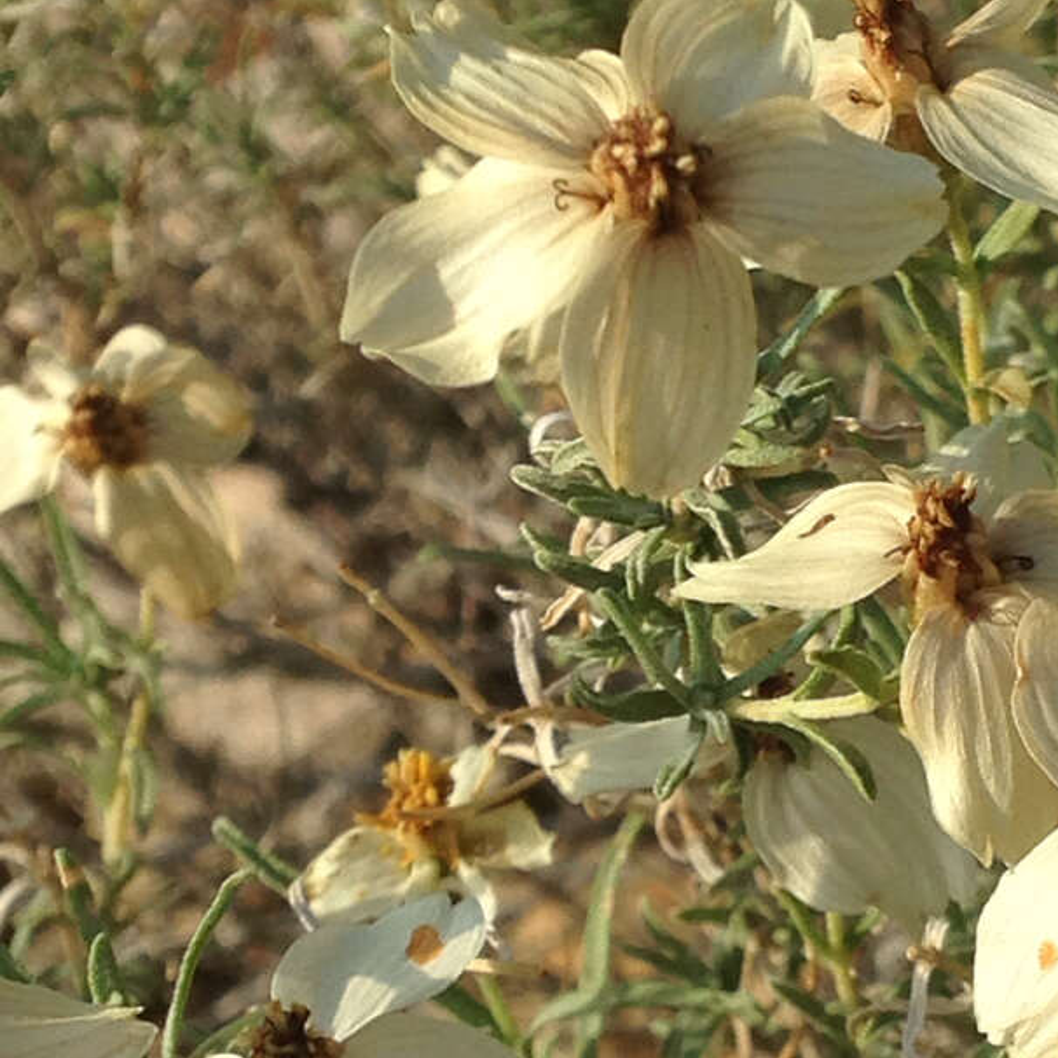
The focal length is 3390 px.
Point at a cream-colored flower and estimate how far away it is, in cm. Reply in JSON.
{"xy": [627, 215], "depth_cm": 15.8}
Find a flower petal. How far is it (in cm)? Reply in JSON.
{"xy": [660, 360], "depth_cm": 15.6}
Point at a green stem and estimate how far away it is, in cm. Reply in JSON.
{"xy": [968, 315], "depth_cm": 17.3}
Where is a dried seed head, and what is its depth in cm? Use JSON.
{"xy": [948, 552], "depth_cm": 15.7}
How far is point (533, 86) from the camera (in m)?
0.163
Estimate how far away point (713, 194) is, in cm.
15.9
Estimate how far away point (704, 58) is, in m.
0.163
